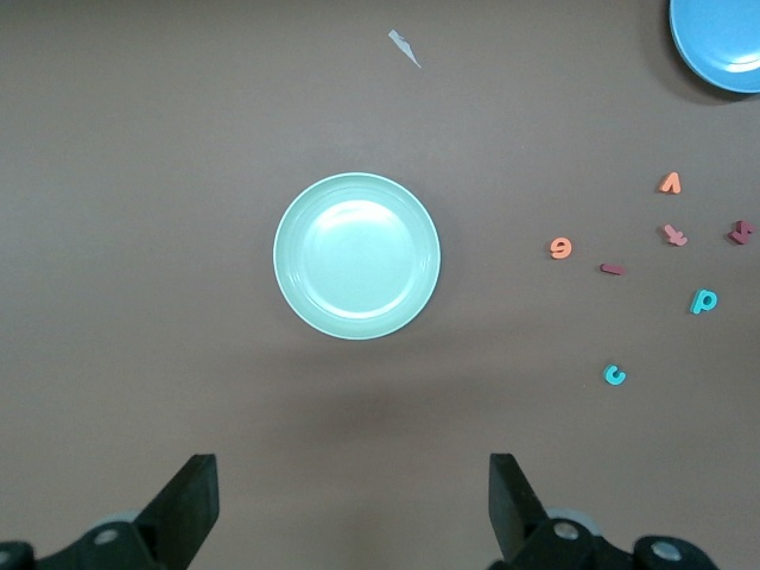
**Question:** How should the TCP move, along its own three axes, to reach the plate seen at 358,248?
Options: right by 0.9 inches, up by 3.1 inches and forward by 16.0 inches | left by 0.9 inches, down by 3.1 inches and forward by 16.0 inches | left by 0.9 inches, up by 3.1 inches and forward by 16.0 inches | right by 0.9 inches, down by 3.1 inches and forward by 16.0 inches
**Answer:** left by 0.9 inches, up by 3.1 inches and forward by 16.0 inches

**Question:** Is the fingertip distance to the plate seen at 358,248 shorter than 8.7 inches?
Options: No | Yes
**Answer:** No

